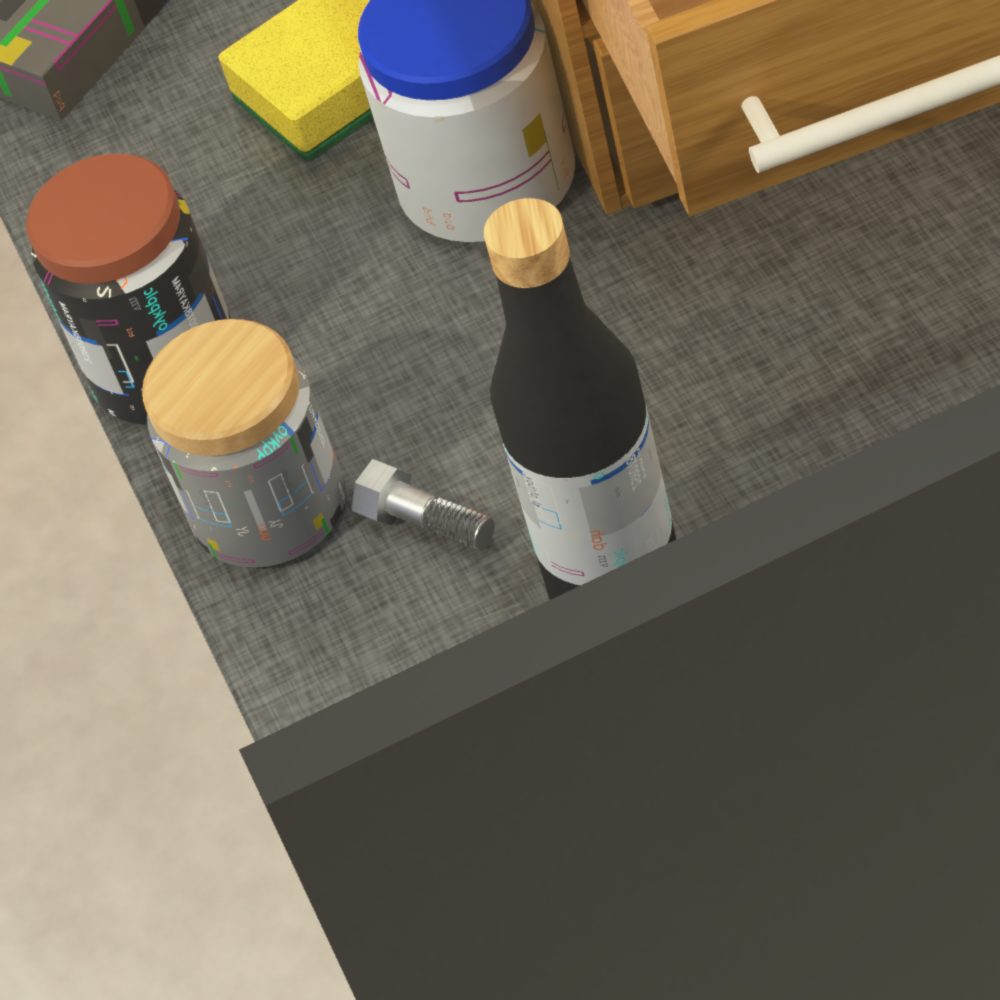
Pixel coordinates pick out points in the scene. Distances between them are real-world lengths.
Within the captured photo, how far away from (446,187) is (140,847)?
1039mm

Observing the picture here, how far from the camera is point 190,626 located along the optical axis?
2.44m

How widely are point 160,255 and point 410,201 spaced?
0.495ft

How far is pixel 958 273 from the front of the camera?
54.13 inches

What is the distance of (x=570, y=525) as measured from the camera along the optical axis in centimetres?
122.3

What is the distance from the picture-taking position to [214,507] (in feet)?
4.29

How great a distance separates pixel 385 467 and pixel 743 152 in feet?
0.72

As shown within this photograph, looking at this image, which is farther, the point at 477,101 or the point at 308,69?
the point at 308,69

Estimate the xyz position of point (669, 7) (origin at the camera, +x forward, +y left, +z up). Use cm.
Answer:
(133.6, -7.6, 22.0)

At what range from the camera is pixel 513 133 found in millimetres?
1386

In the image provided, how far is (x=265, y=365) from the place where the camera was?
1287 mm

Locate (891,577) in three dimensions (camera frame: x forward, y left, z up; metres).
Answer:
(0.826, -0.108, -0.021)

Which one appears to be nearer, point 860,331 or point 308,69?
point 860,331

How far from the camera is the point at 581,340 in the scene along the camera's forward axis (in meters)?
1.16

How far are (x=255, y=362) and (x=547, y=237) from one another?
214 mm

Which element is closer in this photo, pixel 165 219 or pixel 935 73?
pixel 935 73

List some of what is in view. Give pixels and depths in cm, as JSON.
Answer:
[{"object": "jar", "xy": [243, 443], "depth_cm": 127.6}]

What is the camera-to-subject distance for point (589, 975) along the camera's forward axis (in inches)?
35.78
